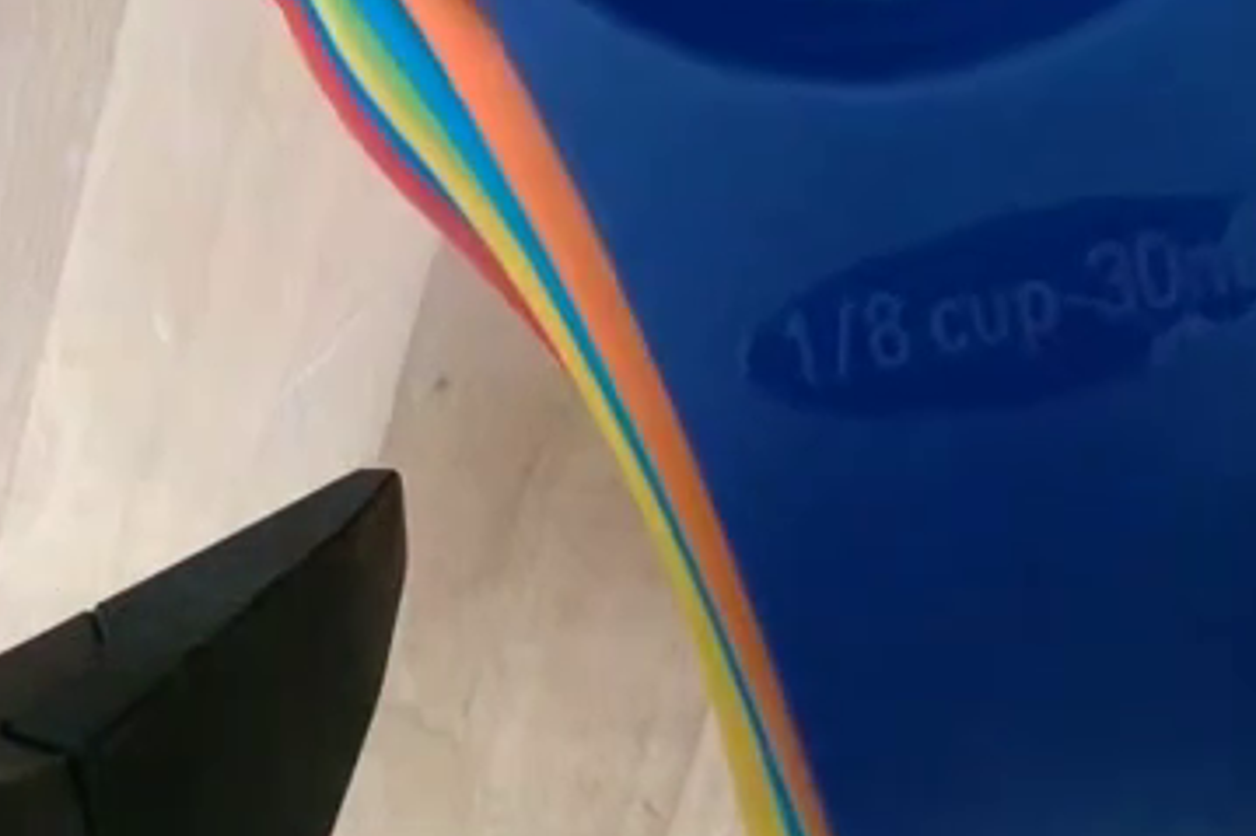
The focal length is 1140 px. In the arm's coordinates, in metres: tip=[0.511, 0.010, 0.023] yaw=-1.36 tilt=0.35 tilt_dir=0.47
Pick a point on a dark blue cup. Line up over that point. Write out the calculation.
Dark blue cup: at (1023, 218)
Going straight down, the gripper lands at: (785, 531)
Gap right in the image ≈ 0.013 m
Gap up in the image ≈ 0.026 m
Image right, in the arm's axes = (cos(yaw), sin(yaw)) = (cos(-1.36), sin(-1.36)) = (0.209, -0.978)
Image up, in the arm's axes = (-sin(yaw), cos(yaw)) = (0.978, 0.209)
Move = gap right × image right + gap up × image up = 0.013 × (0.209, -0.978) + 0.026 × (0.978, 0.209) = (0.028, -0.007) m
Target = tip + move = (0.511, 0.010) + (0.028, -0.007) = (0.539, 0.003) m
Length of the move = √(0.028² + (-0.007)²) = 0.029 m
Lined up to begin with (within 0.02 m)? 0.029 ≥ 0.02, so no
